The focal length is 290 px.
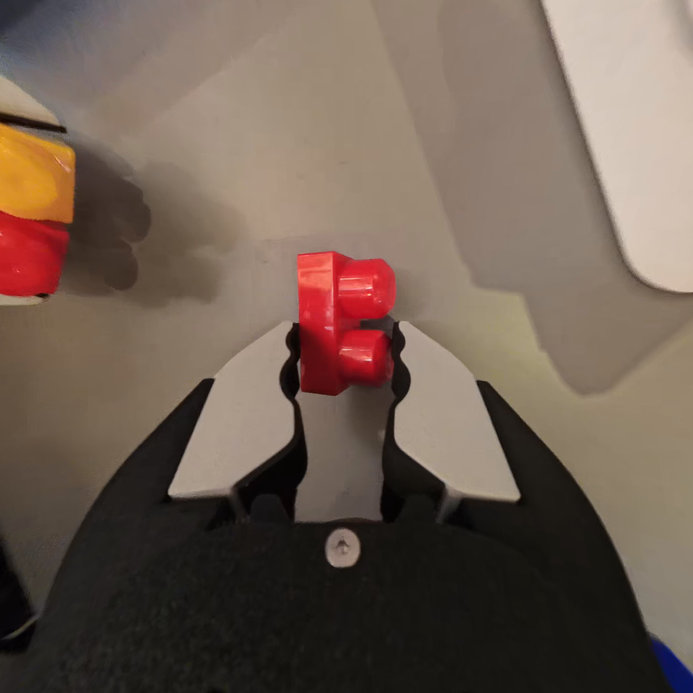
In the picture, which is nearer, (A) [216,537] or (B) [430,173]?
(A) [216,537]

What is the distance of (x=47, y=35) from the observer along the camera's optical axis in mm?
184

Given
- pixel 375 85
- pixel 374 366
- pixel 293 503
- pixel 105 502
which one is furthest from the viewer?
pixel 293 503

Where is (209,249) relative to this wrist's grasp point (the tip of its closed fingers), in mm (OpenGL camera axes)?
(-85, 51, -37)

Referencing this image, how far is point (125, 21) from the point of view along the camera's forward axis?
172mm

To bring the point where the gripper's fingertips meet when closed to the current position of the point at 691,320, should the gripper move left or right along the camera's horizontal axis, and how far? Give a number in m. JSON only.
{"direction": "right", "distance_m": 0.163}

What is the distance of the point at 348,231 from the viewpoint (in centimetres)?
16.3

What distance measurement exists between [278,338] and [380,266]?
52mm

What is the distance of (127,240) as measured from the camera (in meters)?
0.19

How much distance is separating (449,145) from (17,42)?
11.20 inches

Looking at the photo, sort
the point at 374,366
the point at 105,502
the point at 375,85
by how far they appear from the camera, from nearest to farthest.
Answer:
the point at 105,502 → the point at 374,366 → the point at 375,85

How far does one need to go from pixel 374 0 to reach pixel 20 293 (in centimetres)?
21.5

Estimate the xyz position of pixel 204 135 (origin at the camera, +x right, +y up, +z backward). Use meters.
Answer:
(-0.084, 0.125, -0.172)

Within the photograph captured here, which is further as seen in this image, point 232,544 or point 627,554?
point 627,554

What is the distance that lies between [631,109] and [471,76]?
0.07m

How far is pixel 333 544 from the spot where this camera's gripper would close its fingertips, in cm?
10.3

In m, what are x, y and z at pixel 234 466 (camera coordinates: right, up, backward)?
(-0.026, -0.027, -0.066)

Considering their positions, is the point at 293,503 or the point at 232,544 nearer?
the point at 232,544

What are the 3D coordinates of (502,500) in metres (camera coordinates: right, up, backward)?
(0.032, -0.032, -0.060)

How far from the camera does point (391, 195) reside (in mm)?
156

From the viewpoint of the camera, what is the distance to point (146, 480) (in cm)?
6.3

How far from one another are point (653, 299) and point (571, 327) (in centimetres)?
3.6

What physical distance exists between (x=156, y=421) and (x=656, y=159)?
1.023ft

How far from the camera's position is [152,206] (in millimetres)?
185

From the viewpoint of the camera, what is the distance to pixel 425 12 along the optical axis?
14.2 centimetres

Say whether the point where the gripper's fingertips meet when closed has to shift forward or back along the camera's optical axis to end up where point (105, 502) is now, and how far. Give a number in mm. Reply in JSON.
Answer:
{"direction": "back", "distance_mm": 84}

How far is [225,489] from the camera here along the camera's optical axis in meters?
0.06
